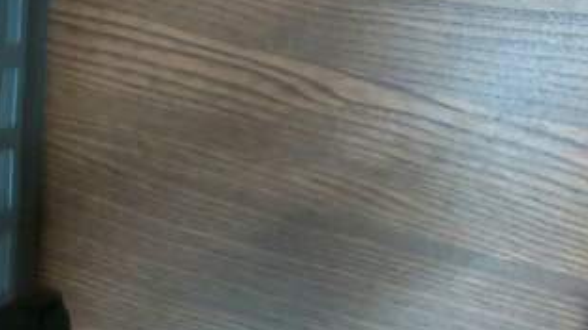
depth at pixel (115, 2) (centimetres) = 32.3
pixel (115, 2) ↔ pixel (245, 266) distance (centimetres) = 15.1
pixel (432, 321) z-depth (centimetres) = 31.5
